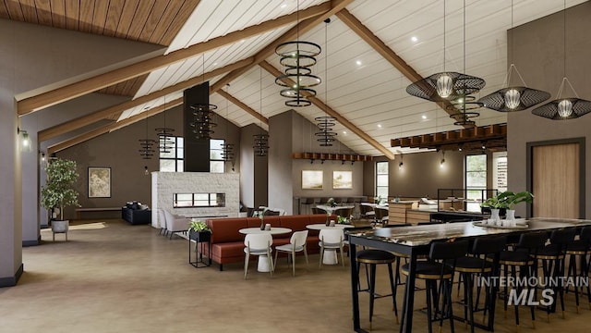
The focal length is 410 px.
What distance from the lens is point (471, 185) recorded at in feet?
42.0

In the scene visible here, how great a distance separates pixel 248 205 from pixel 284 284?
1297 centimetres

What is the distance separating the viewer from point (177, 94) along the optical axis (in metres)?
14.0

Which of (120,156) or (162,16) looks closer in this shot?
(162,16)

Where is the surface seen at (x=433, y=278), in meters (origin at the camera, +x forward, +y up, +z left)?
(3.56, -0.98, -1.21)

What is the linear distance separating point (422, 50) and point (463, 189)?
178 inches

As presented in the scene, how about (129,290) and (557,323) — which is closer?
(557,323)

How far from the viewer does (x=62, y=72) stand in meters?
5.50

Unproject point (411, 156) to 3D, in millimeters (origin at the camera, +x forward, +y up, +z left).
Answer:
(14742, 352, -4209)

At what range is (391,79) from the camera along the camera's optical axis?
10.7 metres

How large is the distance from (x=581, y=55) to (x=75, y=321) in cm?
811

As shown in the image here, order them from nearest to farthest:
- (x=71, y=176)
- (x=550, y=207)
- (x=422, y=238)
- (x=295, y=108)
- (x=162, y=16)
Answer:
(x=422, y=238) → (x=162, y=16) → (x=550, y=207) → (x=71, y=176) → (x=295, y=108)

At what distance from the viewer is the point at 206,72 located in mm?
11125

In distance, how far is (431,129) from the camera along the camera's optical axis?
12.4 meters

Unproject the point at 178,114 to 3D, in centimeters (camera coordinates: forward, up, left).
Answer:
(1777, 228, 511)

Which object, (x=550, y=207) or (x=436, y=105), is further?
(x=436, y=105)

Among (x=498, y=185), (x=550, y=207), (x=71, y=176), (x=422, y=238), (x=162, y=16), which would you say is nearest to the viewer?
(x=422, y=238)

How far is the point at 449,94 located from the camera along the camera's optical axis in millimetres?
4426

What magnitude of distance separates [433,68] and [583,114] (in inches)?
185

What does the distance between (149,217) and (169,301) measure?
370 inches

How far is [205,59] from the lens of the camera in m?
9.23

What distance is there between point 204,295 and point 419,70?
24.8 feet

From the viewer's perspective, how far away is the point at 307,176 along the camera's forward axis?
1572 cm
